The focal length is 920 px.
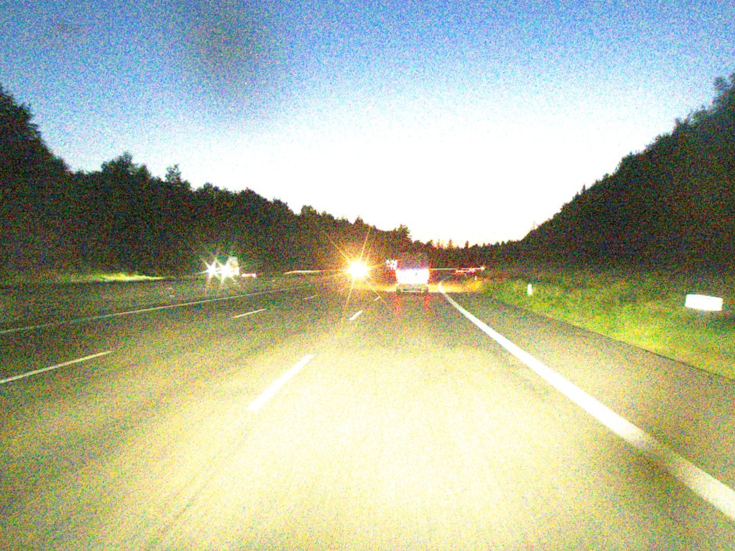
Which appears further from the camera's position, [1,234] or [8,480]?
[1,234]

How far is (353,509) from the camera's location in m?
6.09

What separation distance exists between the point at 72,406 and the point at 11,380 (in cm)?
268

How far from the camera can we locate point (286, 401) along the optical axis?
1086 centimetres

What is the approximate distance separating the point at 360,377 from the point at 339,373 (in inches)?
20.4

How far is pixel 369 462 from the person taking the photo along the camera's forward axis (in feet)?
24.6

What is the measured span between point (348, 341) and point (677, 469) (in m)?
13.1

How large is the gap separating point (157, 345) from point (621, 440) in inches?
471

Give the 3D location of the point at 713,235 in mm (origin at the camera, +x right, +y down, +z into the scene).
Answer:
(13466, -1458, 35056)

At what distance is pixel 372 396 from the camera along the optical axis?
1143 centimetres

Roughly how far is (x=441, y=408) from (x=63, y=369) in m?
6.52

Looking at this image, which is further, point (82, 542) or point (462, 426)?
point (462, 426)

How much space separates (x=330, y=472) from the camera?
7.18 m

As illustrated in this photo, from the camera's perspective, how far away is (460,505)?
20.1ft

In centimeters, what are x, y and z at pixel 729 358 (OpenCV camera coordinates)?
(591, 129, 1472)

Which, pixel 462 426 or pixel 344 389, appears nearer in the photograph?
pixel 462 426

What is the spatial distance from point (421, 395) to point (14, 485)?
5.81m

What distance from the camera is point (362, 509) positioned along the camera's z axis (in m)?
6.06

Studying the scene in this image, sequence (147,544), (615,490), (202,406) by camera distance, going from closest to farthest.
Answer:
1. (147,544)
2. (615,490)
3. (202,406)

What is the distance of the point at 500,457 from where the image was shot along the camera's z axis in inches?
303

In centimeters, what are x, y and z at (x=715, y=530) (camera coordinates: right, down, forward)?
(213, 149, 554)

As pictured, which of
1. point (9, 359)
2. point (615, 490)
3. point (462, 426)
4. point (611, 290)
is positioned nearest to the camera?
point (615, 490)

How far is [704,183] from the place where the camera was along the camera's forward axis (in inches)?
1856
